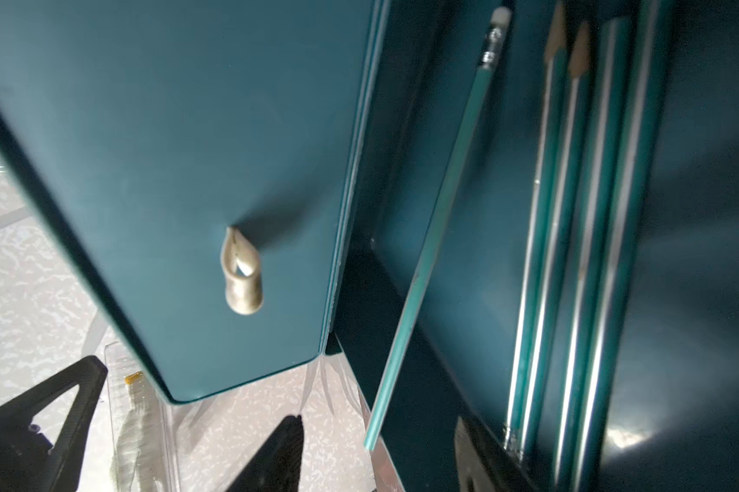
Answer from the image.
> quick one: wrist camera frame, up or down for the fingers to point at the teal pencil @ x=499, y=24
up
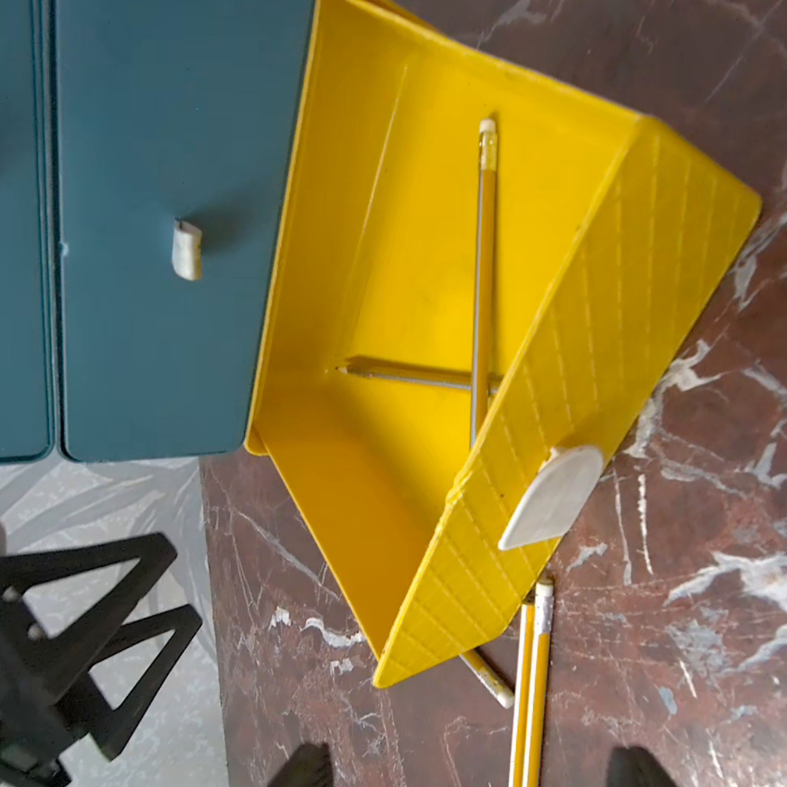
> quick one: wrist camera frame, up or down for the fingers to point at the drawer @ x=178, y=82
up
